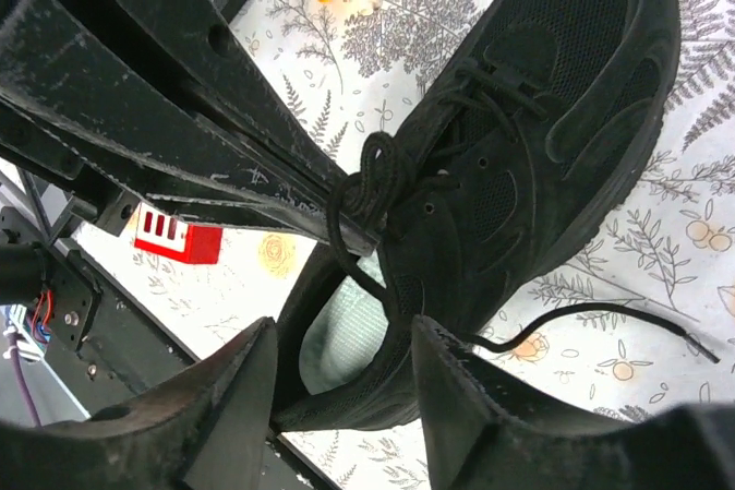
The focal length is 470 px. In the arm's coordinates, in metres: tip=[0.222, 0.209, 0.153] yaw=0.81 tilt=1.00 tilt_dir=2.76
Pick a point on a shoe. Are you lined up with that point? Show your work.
Shoe: at (486, 191)
Spot straight below the gripper: (473, 302)
Error right in the image ≈ 0.028 m
Error up in the image ≈ 0.050 m
Image right, in the arm's axes = (cos(yaw), sin(yaw)) = (cos(0.81), sin(0.81)) = (0.689, 0.724)
Image up, in the arm's axes = (-sin(yaw), cos(yaw)) = (-0.724, 0.689)
Move = error right * image right + error up * image up = 0.028 * (0.689, 0.724) + 0.050 * (-0.724, 0.689) = (-0.017, 0.055) m
Target = tip + move = (0.222, 0.209) + (-0.017, 0.055) = (0.205, 0.264) m
Distance to move = sqrt((-0.017)^2 + 0.055^2) = 0.058 m
Lined up (within 0.02 m)? 0.058 >= 0.02, so no
